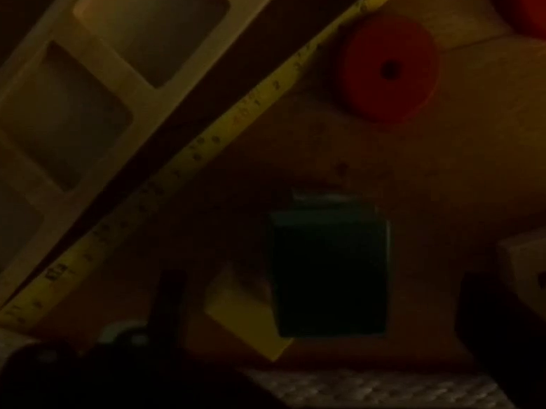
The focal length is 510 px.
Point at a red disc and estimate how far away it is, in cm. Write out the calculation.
Location: (386, 71)
Endpoints: (379, 121), (396, 16)
Size in pixels = sqrt((396 - 379)^2 + (121 - 16)^2) = 106 px
Actual size ≈ 3.6 cm
Distance from the camera = focal length * actual size / size in pixels = 510 * 3.6 / 106 = 17.3 cm
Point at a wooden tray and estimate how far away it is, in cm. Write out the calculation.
Location: (140, 25)
Endpoints: (19, 46), (137, 149)
Size in pixels = sqrt((137 - 19)^2 + (149 - 46)^2) = 157 px
Actual size ≈ 5.3 cm
Distance from the camera = focal length * actual size / size in pixels = 510 * 5.3 / 157 = 17.2 cm
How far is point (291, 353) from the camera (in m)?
0.217
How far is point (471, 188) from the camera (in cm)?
20.3
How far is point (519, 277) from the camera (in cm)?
19.9
